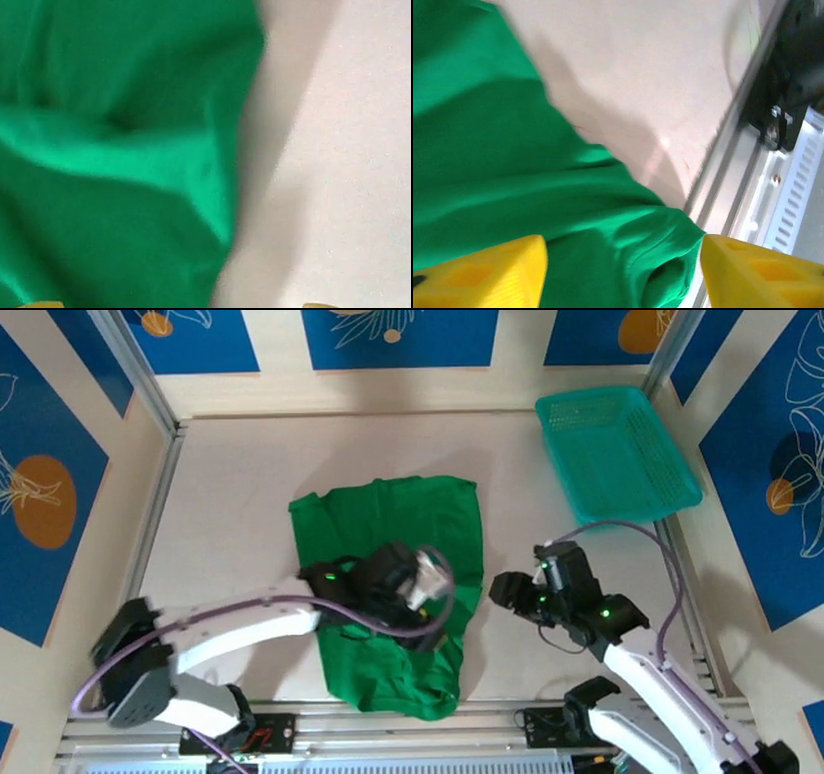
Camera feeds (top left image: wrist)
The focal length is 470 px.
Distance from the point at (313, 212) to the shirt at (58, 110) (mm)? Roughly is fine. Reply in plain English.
As the crow flies, the shirt at (58, 110) to the point at (313, 212) is 145 millimeters.
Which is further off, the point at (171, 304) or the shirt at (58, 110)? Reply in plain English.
Between the point at (171, 304) and the shirt at (58, 110), the one lying at greater depth is the shirt at (58, 110).
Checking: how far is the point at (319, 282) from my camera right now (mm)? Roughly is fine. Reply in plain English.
Measured from the camera, the point at (319, 282) is 195 millimeters away.
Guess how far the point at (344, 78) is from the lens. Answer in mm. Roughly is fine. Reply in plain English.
The distance from the camera to the point at (344, 78) is 189 millimeters.
